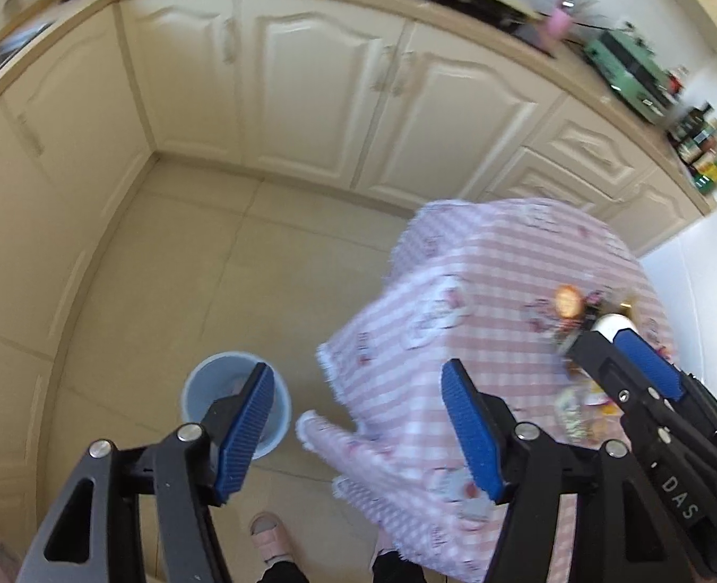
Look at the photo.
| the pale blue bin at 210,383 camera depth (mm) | 719 |
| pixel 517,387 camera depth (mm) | 306 |
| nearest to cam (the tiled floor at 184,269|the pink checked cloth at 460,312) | pink checked cloth |
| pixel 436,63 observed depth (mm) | 605 |
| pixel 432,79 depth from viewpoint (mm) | 650 |
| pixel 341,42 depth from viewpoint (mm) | 593 |
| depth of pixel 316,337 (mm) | 989 |
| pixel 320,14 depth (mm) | 527 |
